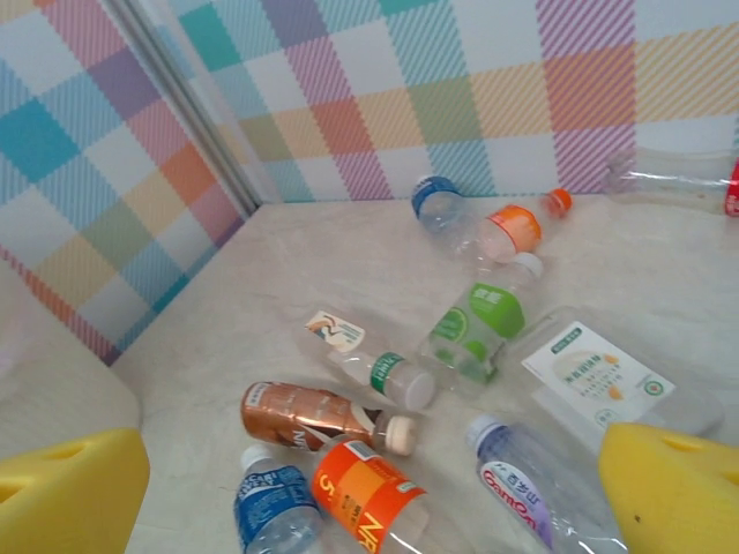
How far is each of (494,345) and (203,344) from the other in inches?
16.35

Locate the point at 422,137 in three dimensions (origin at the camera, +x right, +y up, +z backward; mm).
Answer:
(82, 199, -643)

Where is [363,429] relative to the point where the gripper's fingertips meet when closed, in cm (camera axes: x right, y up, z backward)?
(-0.2, -9.6, -29.8)

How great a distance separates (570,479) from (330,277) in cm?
41.0

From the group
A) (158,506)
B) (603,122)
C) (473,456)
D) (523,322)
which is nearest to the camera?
(473,456)

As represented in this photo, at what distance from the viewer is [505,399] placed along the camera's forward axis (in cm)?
40.3

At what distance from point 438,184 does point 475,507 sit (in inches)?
15.05

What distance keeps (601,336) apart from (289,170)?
626 millimetres

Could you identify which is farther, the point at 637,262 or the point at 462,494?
the point at 637,262

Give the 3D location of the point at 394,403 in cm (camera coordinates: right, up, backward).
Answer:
(3.0, -12.2, -44.4)

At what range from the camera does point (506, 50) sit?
0.507m

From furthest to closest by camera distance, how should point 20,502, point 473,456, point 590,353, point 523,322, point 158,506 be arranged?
point 158,506
point 523,322
point 473,456
point 590,353
point 20,502

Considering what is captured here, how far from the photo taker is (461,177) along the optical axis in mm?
656

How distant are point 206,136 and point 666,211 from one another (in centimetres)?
74.2

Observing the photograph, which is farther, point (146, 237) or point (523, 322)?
point (146, 237)

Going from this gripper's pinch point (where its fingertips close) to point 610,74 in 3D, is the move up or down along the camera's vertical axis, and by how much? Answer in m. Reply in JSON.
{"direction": "up", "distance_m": 0.251}

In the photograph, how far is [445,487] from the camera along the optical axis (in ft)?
1.204

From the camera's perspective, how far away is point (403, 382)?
400 mm

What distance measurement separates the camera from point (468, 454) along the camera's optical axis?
14.95 inches

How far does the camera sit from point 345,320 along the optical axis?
0.471 meters

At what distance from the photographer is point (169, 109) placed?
0.800 metres

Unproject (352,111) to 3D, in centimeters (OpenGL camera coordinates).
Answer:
(-1.7, 24.7, -66.9)

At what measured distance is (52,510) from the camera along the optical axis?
6.8 cm

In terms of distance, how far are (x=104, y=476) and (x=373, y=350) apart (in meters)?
0.362

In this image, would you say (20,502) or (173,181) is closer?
(20,502)

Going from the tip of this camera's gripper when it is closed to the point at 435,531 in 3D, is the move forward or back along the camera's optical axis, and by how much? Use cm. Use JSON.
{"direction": "forward", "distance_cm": 22.5}

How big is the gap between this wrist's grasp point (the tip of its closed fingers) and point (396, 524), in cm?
25.1
